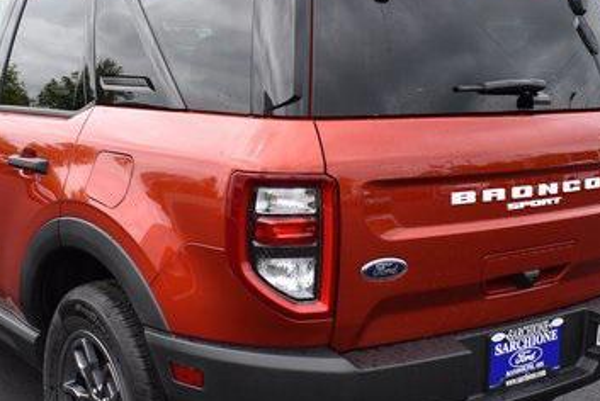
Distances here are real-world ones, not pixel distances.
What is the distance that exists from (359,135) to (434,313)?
1.89 feet

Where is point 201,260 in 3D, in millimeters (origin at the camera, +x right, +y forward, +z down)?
(-264, 2489, 162)

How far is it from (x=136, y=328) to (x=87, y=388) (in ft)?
1.47

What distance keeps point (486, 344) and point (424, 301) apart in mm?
262

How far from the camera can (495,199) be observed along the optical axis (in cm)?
274

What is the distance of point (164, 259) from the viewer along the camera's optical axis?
8.50 ft

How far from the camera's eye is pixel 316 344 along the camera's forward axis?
2.48 m

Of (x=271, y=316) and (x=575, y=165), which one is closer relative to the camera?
(x=271, y=316)

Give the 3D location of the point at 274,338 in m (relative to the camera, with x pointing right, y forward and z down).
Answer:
(-0.07, 2.46, 0.37)

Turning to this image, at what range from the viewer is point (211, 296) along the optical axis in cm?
248

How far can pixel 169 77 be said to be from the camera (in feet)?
9.17

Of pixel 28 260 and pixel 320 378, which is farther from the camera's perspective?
pixel 28 260

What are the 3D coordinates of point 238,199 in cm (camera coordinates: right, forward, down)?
(-16, 240, 0)

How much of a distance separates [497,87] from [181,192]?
100 centimetres

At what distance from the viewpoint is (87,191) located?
2917 mm

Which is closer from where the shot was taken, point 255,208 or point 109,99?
point 255,208

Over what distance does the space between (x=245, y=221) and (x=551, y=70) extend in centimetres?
126

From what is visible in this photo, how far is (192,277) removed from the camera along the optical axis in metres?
2.51

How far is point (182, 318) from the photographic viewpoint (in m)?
2.55

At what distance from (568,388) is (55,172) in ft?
5.97

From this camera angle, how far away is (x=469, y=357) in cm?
268
